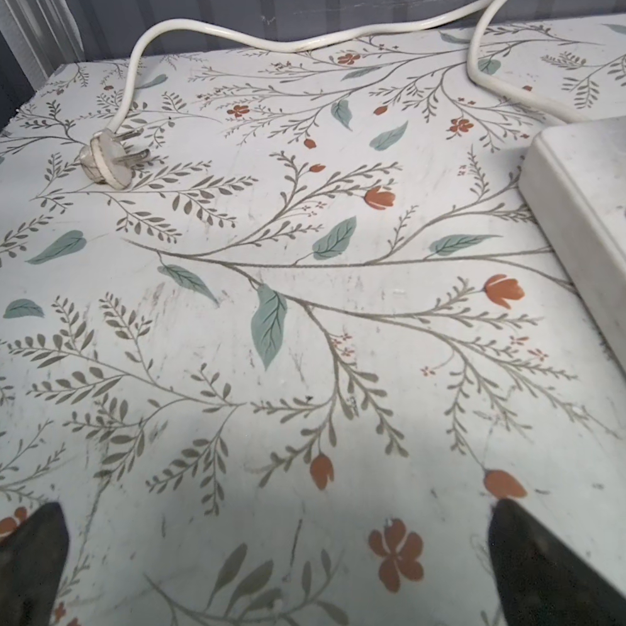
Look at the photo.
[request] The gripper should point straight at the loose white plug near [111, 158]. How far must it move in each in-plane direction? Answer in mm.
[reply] 91 left; 39 up
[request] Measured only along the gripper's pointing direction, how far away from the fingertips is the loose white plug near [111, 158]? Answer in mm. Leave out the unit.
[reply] 186
